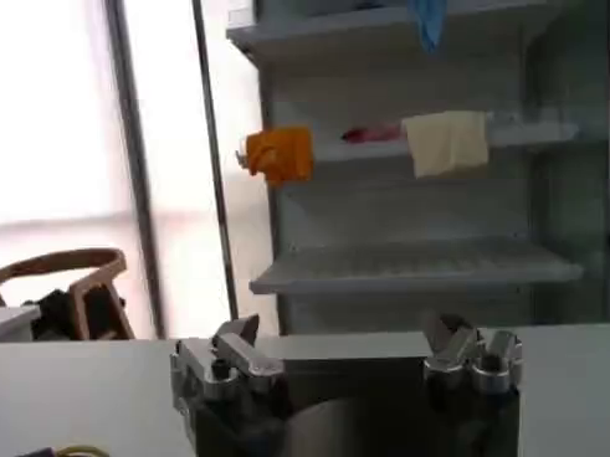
Tell me the distance from the viewpoint to the point at column 106, row 155.
1.95 m.
hey which is further back, the point at column 478, row 32 or the point at column 183, row 276
The point at column 183, row 276.
Based on this photo, what's the distance between the point at column 106, row 155 and the point at column 446, row 75?
1.52 m.
